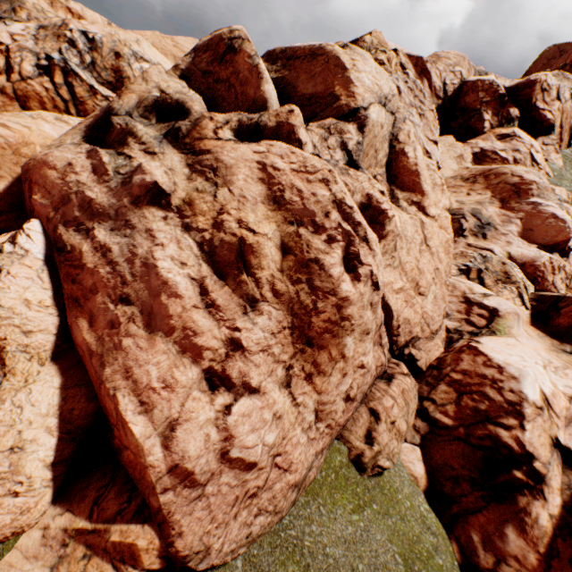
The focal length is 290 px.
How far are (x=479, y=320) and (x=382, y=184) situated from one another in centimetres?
570

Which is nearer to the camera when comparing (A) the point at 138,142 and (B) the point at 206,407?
(B) the point at 206,407

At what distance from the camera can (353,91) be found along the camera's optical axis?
8.24m

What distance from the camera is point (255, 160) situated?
616 cm

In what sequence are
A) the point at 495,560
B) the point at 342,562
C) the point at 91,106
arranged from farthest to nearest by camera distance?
the point at 91,106 → the point at 495,560 → the point at 342,562

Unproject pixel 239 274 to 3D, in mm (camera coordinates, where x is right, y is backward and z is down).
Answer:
(-838, -5207, -203)

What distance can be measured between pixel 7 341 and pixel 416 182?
450 inches

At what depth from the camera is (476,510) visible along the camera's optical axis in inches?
235

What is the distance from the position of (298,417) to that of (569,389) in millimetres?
7903

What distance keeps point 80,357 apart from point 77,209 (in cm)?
296

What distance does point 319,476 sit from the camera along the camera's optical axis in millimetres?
5719

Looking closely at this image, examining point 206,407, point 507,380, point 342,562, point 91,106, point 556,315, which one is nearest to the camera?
point 206,407

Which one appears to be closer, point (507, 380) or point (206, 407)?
point (206, 407)

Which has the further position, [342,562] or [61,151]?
[61,151]

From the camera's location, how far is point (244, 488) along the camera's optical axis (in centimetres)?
489

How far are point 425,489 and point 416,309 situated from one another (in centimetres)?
439

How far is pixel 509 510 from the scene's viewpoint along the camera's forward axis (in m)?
5.72

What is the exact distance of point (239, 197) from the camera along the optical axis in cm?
564

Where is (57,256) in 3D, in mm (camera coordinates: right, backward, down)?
(-4582, -5738, -601)

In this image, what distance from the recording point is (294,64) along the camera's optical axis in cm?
927

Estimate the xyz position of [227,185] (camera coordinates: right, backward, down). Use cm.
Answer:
(-121, -593, -208)

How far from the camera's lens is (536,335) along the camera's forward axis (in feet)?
35.0

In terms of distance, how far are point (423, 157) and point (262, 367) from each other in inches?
373
